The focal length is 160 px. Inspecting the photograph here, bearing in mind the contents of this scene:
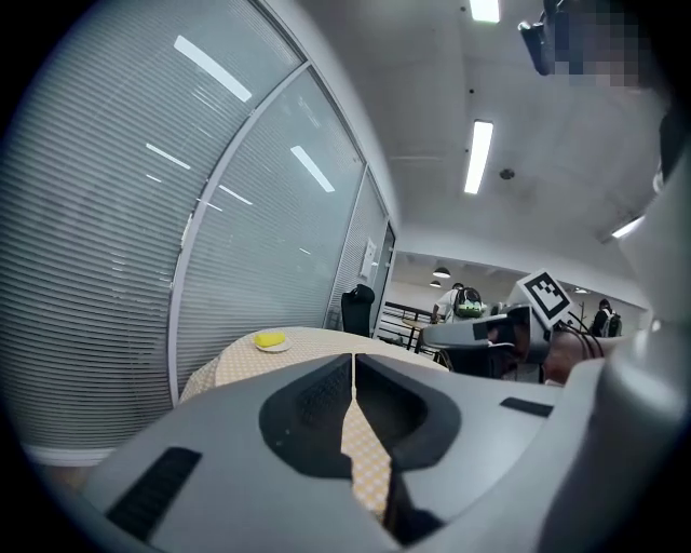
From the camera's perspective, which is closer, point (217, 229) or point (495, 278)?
point (217, 229)

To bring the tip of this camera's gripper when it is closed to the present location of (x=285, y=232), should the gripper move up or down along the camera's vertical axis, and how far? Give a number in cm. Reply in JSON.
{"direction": "up", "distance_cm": 29.6}

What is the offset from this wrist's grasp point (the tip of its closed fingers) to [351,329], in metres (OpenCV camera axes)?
(0.035, 0.413, 1.253)

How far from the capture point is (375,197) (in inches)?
74.64

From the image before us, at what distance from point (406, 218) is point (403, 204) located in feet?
1.00

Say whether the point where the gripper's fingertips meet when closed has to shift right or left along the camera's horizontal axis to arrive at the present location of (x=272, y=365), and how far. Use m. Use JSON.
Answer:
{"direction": "left", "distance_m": 0.234}

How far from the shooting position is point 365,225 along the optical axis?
5.816ft

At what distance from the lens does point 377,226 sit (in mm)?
2100

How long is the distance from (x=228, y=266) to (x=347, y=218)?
3.438ft

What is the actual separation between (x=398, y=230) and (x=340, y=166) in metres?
2.30

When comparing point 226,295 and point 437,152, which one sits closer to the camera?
point 226,295

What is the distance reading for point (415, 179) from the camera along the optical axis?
2.65 meters

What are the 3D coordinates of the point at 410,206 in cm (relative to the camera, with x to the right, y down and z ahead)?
(139.4, -150.2, 325.1)

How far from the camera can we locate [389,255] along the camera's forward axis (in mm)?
3201

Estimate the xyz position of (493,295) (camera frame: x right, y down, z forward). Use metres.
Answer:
(4.012, 0.531, 3.538)

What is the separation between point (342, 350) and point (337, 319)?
2.754ft

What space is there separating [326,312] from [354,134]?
1.61 metres

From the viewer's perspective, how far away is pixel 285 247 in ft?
2.92

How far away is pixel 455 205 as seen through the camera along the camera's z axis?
9.392 feet

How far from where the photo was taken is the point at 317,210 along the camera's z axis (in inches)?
41.66

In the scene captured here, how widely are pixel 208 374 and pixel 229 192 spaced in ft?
2.39

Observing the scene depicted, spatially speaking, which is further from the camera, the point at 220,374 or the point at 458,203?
the point at 458,203

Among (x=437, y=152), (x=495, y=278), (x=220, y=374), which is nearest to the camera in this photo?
(x=220, y=374)

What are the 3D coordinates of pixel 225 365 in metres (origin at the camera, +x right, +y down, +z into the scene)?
(-0.329, 0.244, 0.350)

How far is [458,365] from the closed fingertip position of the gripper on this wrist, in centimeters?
14.5

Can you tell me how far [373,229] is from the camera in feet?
6.54

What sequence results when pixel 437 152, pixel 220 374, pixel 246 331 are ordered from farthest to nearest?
pixel 437 152 > pixel 246 331 > pixel 220 374
